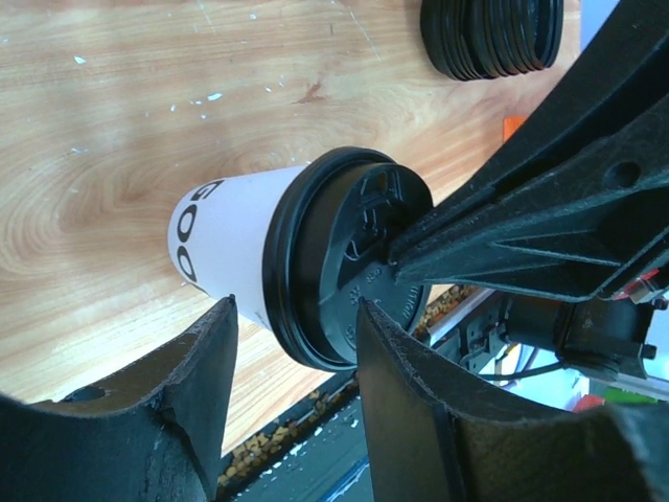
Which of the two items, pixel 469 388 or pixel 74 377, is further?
pixel 74 377

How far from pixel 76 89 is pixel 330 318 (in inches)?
6.08

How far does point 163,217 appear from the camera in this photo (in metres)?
0.23

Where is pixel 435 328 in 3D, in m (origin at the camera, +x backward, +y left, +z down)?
(-0.456, -0.099, 0.077)

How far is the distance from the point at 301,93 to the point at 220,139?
0.07 m

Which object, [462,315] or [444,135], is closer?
[444,135]

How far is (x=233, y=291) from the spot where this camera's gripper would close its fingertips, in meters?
0.04

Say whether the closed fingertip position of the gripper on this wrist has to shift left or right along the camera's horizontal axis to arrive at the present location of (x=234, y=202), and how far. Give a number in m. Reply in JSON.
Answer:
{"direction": "left", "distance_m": 0.030}

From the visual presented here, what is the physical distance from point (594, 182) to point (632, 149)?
0.51 inches

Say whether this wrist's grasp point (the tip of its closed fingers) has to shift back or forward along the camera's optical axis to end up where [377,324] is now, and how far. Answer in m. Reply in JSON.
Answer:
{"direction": "back", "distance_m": 0.031}

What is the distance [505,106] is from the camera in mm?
494

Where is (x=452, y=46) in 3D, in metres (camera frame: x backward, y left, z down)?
(-0.358, -0.091, -0.159)

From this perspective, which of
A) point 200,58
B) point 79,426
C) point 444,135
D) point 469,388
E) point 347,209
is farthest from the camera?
point 444,135

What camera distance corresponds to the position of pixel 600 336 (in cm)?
44.3

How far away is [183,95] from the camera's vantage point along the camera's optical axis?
0.759 feet

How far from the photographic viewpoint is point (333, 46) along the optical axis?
30.5cm

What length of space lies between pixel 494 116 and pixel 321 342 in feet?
1.32

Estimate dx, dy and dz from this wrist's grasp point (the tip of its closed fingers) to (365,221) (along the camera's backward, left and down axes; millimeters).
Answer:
(-15, -23, -29)

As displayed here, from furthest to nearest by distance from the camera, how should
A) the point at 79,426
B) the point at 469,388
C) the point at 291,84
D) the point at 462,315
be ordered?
the point at 462,315, the point at 291,84, the point at 469,388, the point at 79,426

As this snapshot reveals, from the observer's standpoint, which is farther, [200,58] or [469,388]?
[200,58]

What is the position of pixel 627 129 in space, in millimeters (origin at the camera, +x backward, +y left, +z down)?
(-137, -85, -35)

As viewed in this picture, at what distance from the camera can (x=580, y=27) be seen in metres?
0.62

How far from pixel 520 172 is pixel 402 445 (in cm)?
11.1

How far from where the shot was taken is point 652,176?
0.432 ft

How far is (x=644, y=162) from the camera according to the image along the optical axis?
133mm

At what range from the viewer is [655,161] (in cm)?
13.1

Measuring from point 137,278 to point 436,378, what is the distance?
18.4 centimetres
